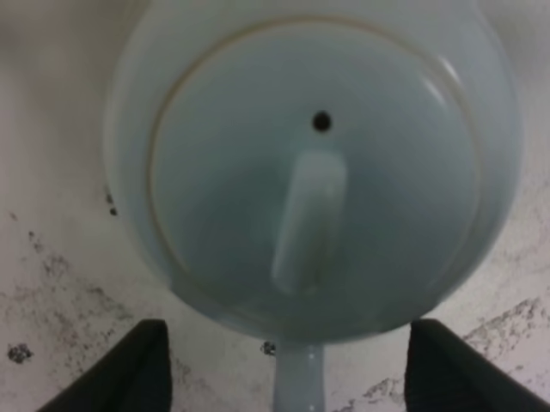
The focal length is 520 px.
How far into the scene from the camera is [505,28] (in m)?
0.136

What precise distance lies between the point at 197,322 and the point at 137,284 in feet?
0.077

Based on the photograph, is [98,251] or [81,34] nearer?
[81,34]

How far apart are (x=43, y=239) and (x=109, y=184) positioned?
32 mm

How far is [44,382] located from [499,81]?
178 mm

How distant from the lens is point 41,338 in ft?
0.594

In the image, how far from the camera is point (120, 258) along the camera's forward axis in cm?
16.8

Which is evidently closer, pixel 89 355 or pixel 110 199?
pixel 110 199

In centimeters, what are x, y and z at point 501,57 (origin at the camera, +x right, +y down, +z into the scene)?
(6.0, -3.9, 13.9)

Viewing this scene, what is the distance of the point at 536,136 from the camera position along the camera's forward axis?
0.146 m

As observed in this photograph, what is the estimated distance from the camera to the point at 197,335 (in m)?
0.178

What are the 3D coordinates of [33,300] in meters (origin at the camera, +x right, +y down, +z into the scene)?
(-0.080, 0.032, 0.176)

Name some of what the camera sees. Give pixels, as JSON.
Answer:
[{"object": "blue porcelain teapot", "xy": [318, 172]}]

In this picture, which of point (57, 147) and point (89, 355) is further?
point (89, 355)

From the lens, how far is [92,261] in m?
0.169

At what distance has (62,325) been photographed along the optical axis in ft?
0.587

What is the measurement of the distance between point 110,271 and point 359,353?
8.7 cm

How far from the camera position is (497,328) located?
0.560 ft
